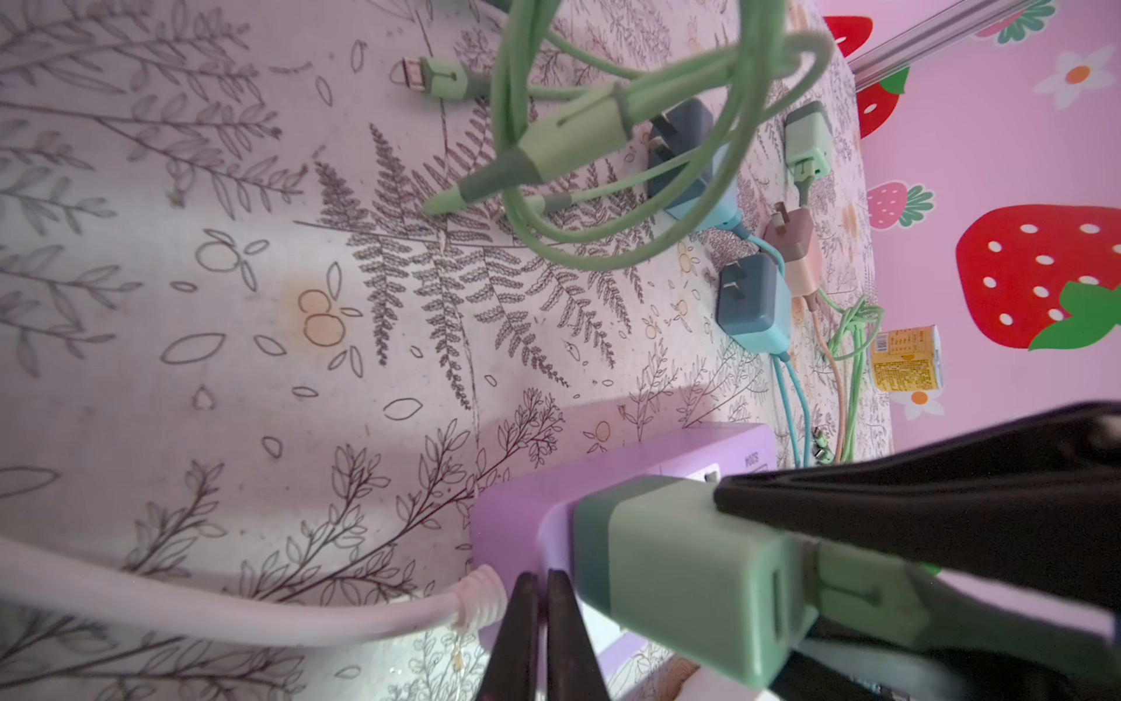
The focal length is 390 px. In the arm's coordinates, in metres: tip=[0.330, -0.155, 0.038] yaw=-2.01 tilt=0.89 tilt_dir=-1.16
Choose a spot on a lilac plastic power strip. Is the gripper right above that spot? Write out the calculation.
Lilac plastic power strip: pixel (515, 516)
Going straight down, the gripper lands at: (496, 574)
Offset right in the picture ≈ 0.000 m
Offset up in the picture ≈ 0.016 m
Picture right, in the arm's axes = (cos(yaw), sin(yaw)) = (cos(-2.01), sin(-2.01)) = (-0.425, -0.905)
Picture up, in the arm's axes = (-sin(yaw), cos(yaw)) = (0.905, -0.425)
Move = offset right × picture right + offset up × picture up = 0.000 × (-0.425, -0.905) + 0.016 × (0.905, -0.425) = (0.014, -0.007) m
Target = tip + move = (0.330, -0.155) + (0.014, -0.007) = (0.344, -0.162) m
Distance to move = √(0.014² + (-0.007)²) = 0.016 m
Lined up (within 0.02 m)? 0.016 < 0.02, so yes
